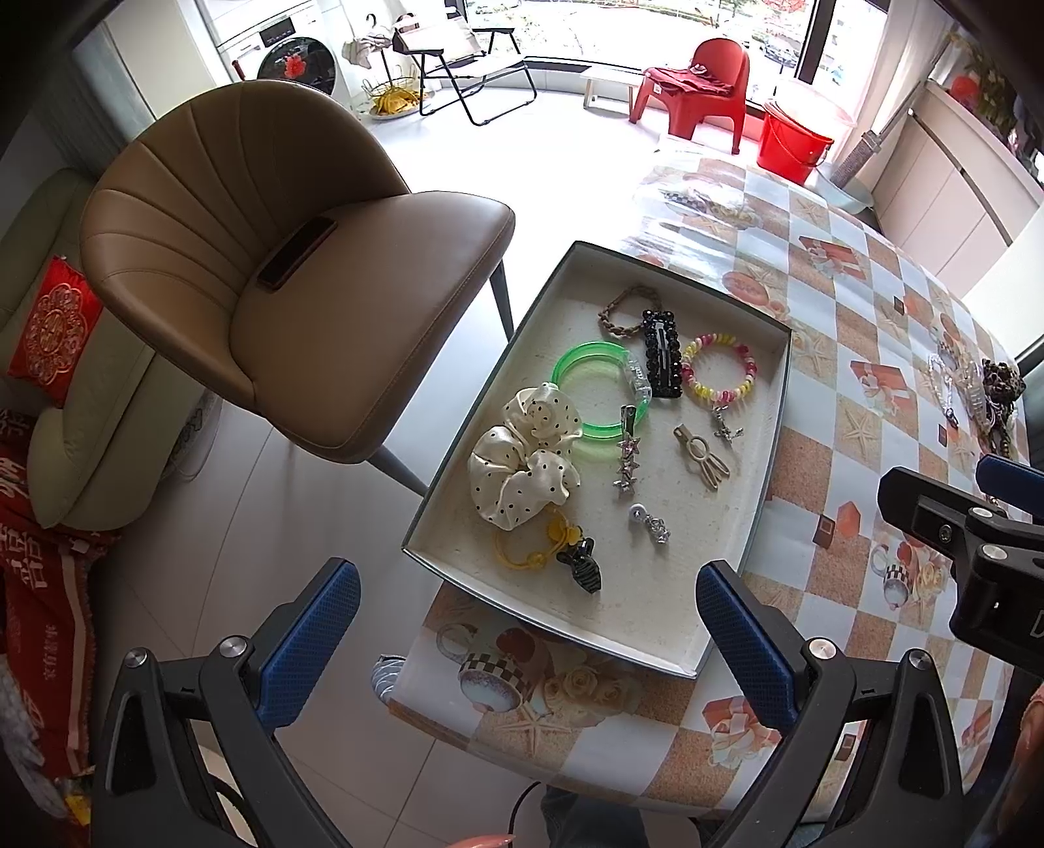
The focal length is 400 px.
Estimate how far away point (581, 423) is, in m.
0.276
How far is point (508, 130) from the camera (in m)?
1.360
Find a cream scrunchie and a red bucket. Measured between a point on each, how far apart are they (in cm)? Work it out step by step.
Cream scrunchie: at (509, 487), depth ≈ 25.2 cm
Red bucket: at (788, 151), depth ≈ 103.9 cm
Gap in the image plane ≈ 162.6 cm
Depth gap = 103.9 − 25.2 = 78.7 cm
Straight-line distance = √(gap in the image plane² + depth gap²) = √(162.6² + 78.7²) = 180.6 cm
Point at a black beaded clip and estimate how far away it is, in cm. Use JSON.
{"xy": [658, 325], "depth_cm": 31.1}
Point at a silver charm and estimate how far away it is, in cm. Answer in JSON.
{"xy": [636, 513], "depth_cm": 27.0}
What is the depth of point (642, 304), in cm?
33.1
